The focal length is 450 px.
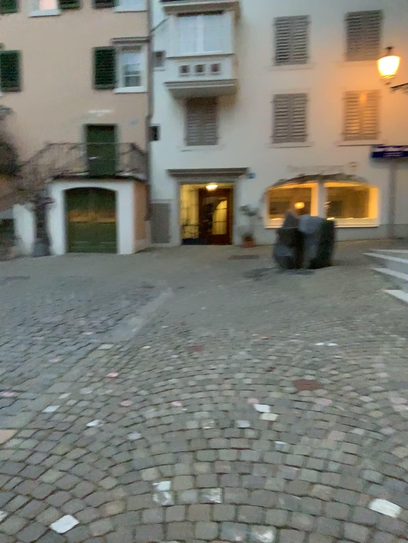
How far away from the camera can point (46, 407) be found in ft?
9.63

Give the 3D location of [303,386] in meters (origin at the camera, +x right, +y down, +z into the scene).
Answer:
(0.70, 0.84, 3.15)

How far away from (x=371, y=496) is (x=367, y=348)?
207 cm

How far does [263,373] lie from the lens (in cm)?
342

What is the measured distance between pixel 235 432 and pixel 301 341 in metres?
1.81

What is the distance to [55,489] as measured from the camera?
2.06 metres

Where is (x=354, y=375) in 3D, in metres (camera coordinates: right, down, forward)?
(1.11, 0.81, 3.30)

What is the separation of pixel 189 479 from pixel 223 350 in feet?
6.40

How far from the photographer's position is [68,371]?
360 centimetres

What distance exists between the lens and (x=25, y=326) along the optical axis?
4.92m

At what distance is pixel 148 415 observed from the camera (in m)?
2.76

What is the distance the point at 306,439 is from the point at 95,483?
3.65 feet

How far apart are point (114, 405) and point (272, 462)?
45.4 inches

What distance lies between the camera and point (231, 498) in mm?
1980

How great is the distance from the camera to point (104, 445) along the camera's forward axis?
2426 millimetres

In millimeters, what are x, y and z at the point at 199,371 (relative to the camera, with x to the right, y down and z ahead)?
(-26, 826, 3521)

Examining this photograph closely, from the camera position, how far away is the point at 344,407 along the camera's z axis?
2.80 meters
